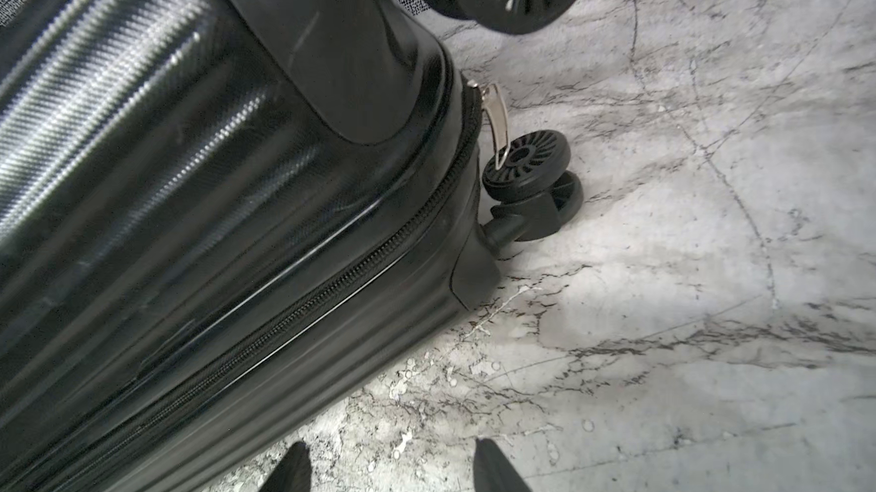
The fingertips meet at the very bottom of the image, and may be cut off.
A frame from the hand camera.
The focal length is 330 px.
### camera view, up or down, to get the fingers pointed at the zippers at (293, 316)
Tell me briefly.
Up.

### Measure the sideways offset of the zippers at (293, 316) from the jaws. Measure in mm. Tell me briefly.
Roughly 42 mm left.

